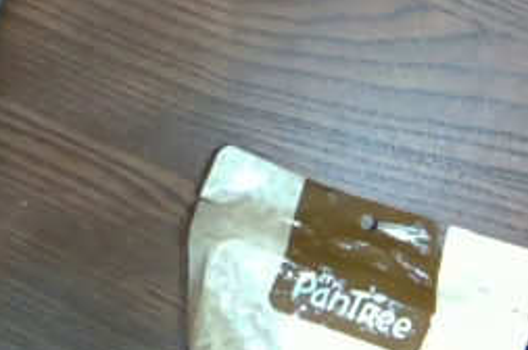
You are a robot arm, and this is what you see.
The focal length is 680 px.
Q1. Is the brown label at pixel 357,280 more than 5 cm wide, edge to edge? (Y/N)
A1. Y

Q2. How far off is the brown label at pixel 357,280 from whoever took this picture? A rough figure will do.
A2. 30 cm

